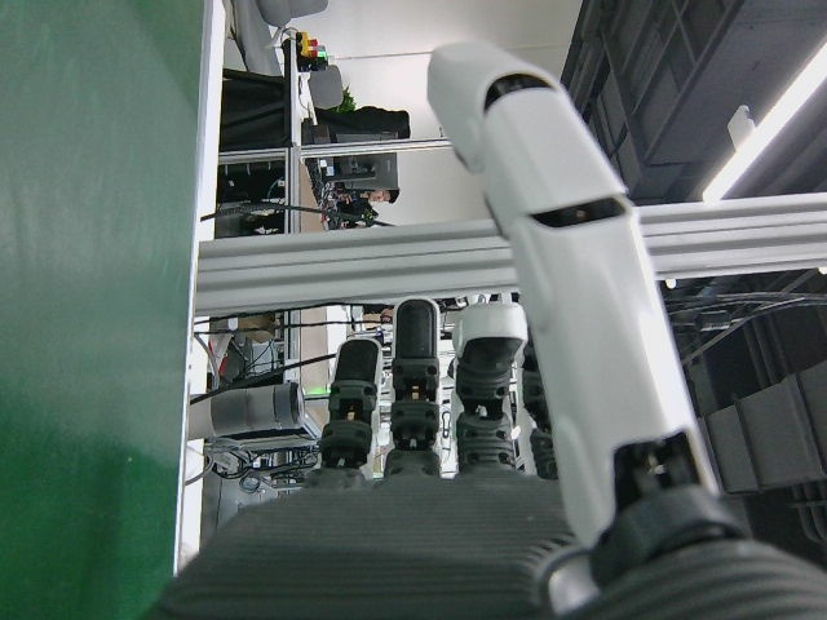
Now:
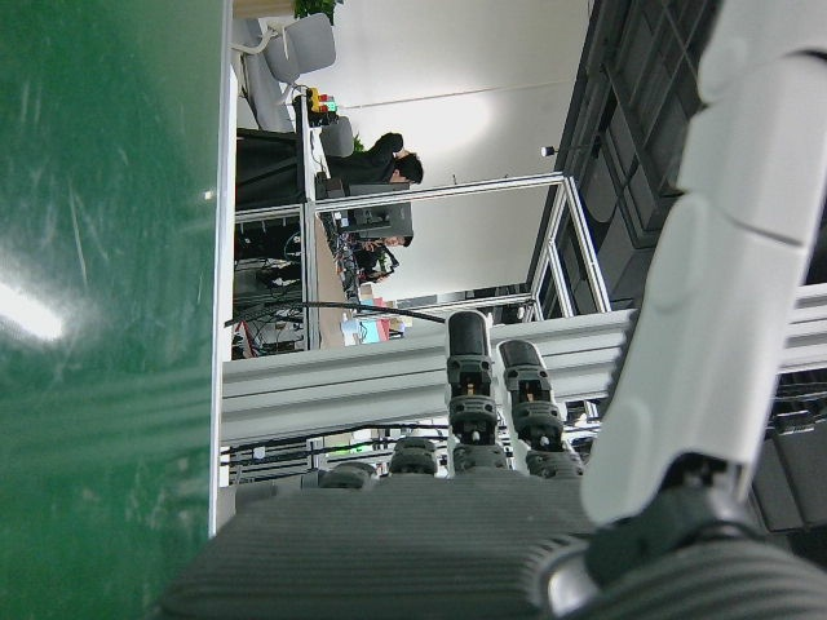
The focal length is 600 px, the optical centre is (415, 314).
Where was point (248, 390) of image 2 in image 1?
[225, 266]
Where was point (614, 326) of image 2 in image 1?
hidden
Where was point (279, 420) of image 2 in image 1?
[254, 293]
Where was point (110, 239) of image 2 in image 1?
[113, 60]
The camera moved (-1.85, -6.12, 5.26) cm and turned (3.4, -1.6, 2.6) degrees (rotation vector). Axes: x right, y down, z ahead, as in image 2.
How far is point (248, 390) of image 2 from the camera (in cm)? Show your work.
In image 1: (225, 266)
Lens distortion: small
With the camera's turn undone = (225, 266) rotated by (-3.4, 1.6, -2.6) degrees = (243, 310)
Disparity in y = 310 - 390 = -80 px
Pixels from centre = 310 - 314 = -4 px
Depth = (focal length * move down - pixels from centre * move ahead) / disparity = (600 * (-6.12) - (-4) * 5.26) / (-80) = (-3672 - (-21.04)) / (-80) = -3650.96 / (-80) = 45.6 cm
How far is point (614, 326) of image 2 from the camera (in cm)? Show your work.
In image 1: hidden, so can't triangulate
Depth ~ 47.1 cm
